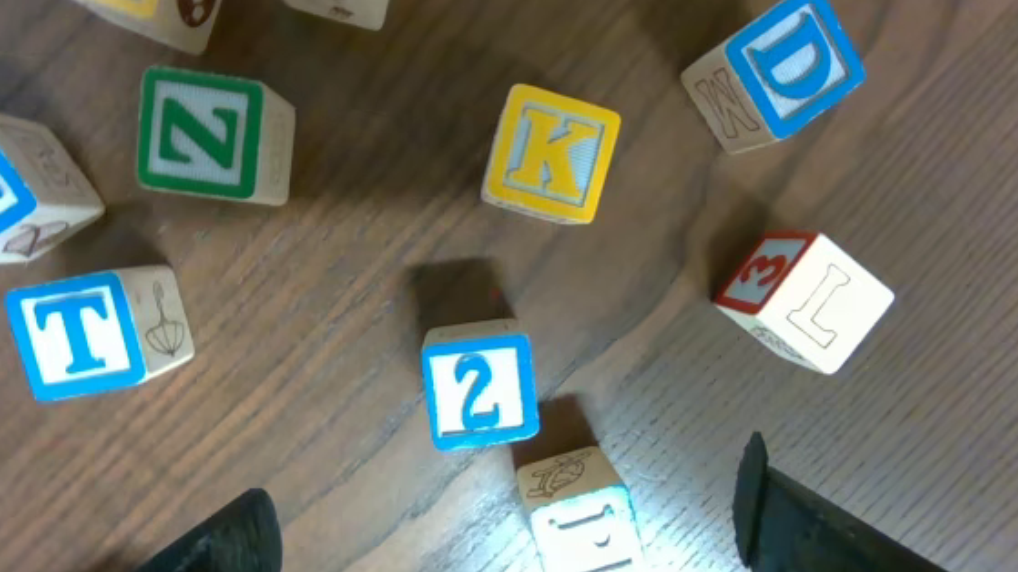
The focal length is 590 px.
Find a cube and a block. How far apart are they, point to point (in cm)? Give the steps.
Cube: at (780, 73), depth ≈ 15.6 cm
Block: at (552, 148), depth ≈ 15.4 cm
Offset across the image ≈ 6.4 cm
Depth offset = 15.6 - 15.4 = 0.2 cm
Total distance = √(offset across the image² + depth offset²) = √(6.4² + 0.2²) = 6.4 cm
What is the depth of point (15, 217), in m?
0.148
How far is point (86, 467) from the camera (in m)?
0.188
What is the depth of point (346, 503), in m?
0.196
